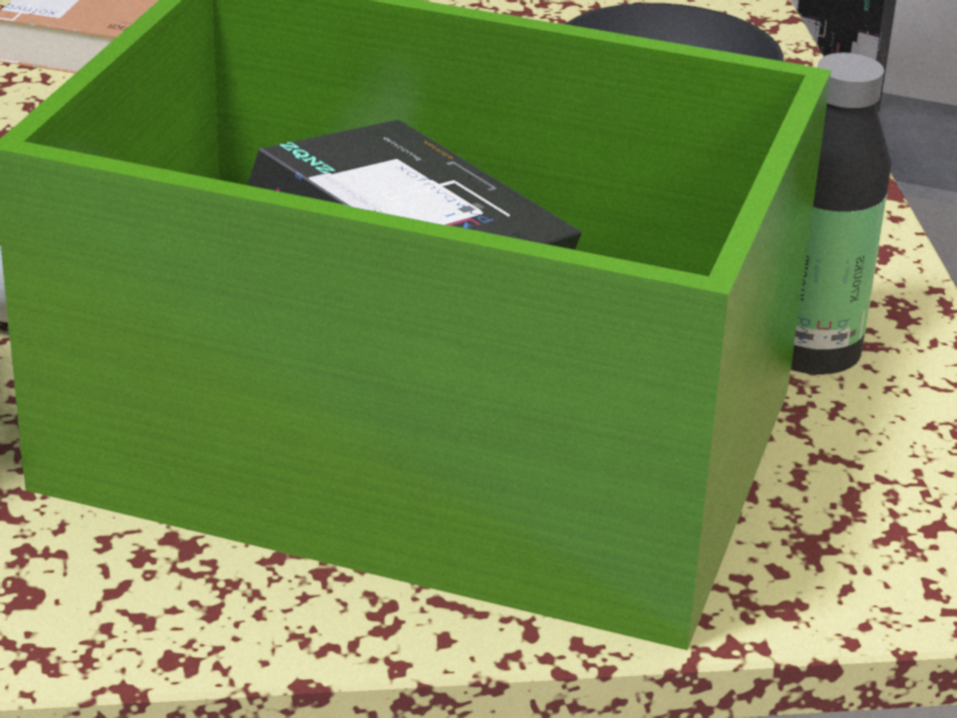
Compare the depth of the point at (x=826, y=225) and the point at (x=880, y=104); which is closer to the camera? the point at (x=826, y=225)
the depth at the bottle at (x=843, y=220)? 99.9 centimeters
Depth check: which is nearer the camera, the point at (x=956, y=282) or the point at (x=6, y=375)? the point at (x=6, y=375)
